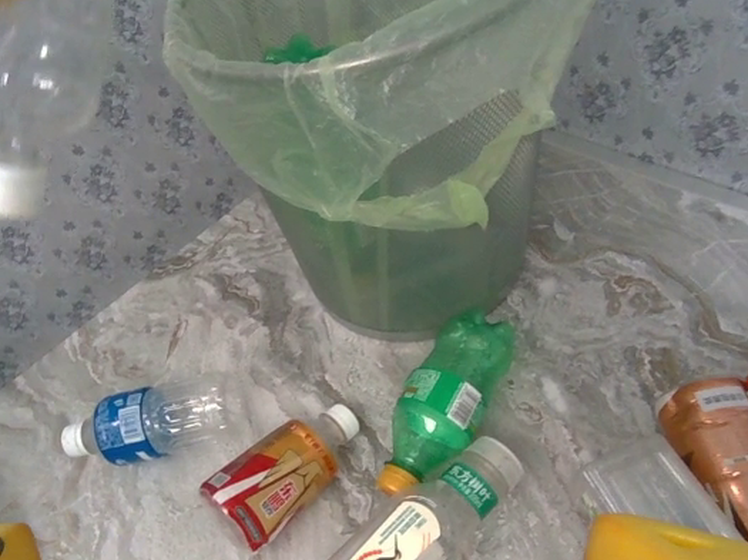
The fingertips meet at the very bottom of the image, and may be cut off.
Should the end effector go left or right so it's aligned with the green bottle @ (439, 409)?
Right.
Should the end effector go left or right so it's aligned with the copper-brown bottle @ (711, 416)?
Right.
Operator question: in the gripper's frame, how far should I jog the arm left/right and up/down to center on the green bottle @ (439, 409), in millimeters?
Right by 95 mm and down by 145 mm.
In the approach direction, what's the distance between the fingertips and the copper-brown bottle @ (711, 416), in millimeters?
216 mm.
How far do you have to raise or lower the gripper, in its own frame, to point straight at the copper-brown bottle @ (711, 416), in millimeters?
Down by 119 mm.
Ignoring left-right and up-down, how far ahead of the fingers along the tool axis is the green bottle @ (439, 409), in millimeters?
267 mm.
